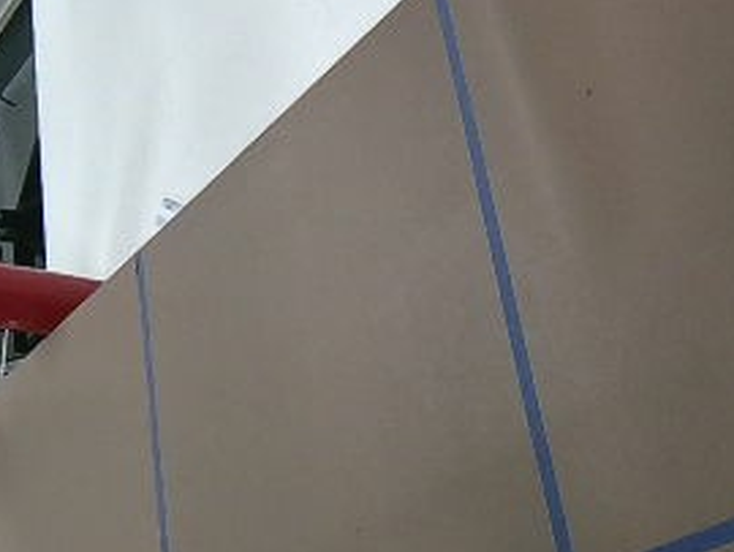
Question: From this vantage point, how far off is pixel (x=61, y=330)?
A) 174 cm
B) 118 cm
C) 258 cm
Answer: B

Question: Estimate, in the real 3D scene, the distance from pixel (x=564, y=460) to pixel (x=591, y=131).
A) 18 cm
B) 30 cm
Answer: A

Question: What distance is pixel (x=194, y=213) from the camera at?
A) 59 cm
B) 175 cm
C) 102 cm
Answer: C

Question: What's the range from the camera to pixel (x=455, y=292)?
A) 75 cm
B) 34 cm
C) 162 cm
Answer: A

